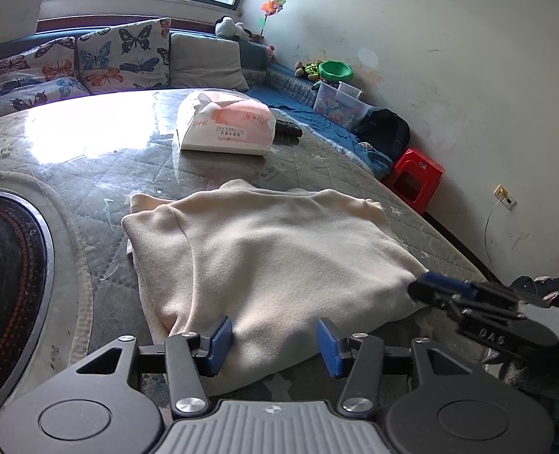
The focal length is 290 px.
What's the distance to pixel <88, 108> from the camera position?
Around 36.8 cm.
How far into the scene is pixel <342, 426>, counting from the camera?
Somewhere near 5.0 cm.
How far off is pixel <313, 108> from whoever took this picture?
Close to 206.4 cm.
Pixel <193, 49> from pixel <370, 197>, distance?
Close to 187.0 cm.
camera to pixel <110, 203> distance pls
Pixel <110, 203> sits about 23.3 cm away.
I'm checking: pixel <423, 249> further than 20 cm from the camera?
yes
